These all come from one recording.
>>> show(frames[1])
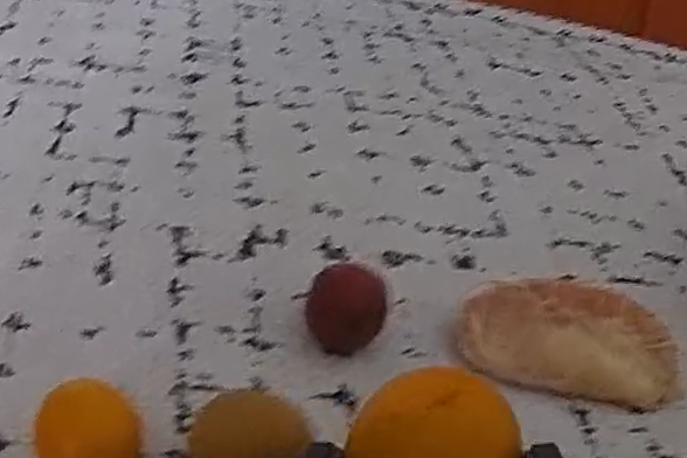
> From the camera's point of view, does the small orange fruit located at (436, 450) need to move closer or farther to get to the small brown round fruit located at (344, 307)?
Farther
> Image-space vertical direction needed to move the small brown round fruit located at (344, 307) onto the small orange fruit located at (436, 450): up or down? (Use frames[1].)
Down
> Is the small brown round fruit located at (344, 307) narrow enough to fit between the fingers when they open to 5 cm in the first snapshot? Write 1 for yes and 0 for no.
1
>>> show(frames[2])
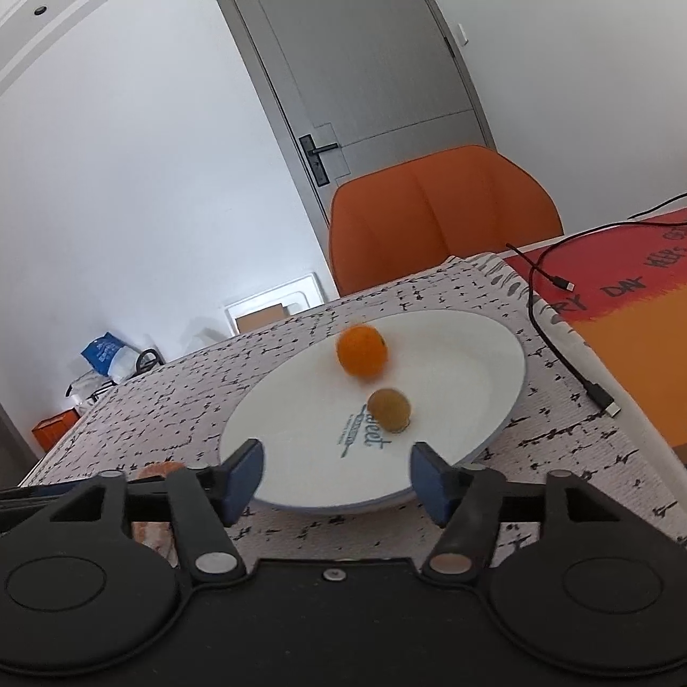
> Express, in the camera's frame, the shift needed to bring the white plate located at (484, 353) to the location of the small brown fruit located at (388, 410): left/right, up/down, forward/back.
6.7 cm left, 3.6 cm down and 0.9 cm back
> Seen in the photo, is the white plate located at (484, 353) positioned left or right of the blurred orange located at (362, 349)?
Right
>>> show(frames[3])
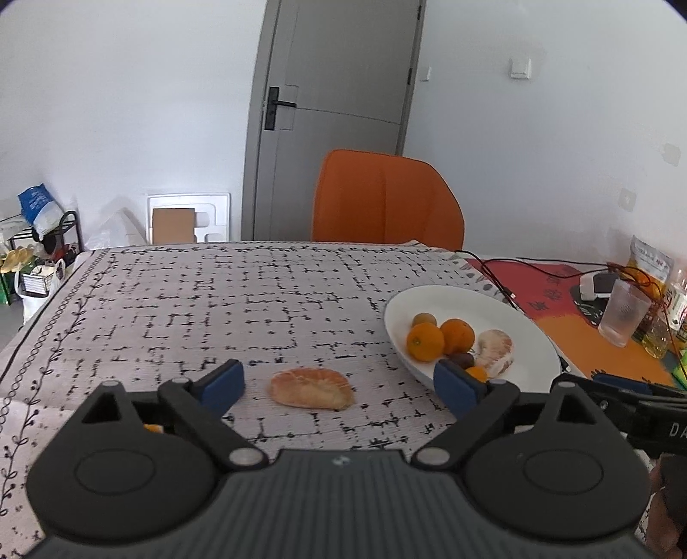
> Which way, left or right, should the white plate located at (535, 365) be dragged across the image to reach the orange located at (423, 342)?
Left
